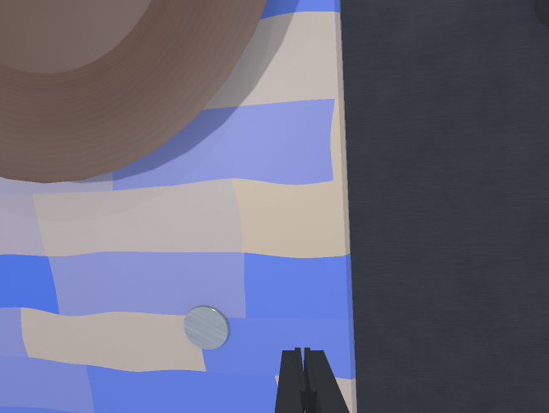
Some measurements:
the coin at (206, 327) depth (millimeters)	194
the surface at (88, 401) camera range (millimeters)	223
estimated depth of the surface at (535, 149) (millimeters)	731
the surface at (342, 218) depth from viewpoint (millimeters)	170
